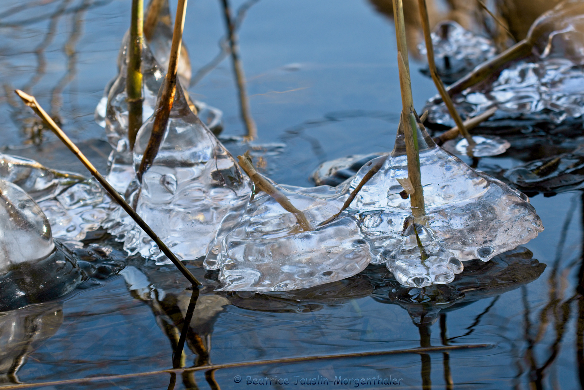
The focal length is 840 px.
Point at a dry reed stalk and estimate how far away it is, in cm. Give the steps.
Pixel: (106, 184)
Edge pixels: (18, 89), (198, 284)
Size in pixels = √((198 - 18)² + (284 - 89)²) = 265 px
Physical size ≈ 20.1 cm
Depth = focal length × physical size / size in pixels = 840 × 20.1 / 265 = 63.7 cm
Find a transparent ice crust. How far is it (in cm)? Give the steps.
Pixel: (447, 219)
Edge pixels: (352, 204), (541, 225)
Size in pixels = √((541 - 352)² + (225 - 204)²) = 190 px
Physical size ≈ 15.6 cm
Depth = focal length × physical size / size in pixels = 840 × 15.6 / 190 = 69.0 cm
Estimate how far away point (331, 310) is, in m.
0.646
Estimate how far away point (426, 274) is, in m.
0.646
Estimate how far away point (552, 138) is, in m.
0.911
